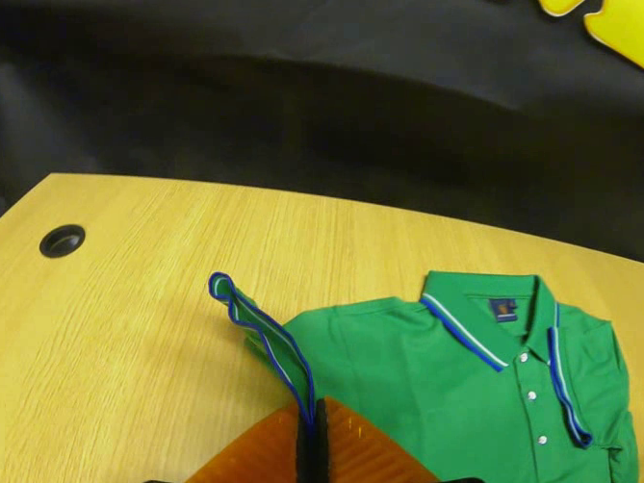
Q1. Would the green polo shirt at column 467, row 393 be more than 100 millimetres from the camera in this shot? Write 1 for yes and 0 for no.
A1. 1

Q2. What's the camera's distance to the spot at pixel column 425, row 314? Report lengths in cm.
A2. That's 22.3 centimetres.

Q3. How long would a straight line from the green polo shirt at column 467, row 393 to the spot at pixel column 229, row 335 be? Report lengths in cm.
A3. ~17.6 centimetres

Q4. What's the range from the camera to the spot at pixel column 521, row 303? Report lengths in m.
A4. 0.248 metres, roughly.

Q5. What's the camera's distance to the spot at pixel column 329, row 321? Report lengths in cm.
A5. That's 20.7 centimetres.

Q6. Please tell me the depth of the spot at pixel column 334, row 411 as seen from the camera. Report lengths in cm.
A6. Approximately 11.3 centimetres.

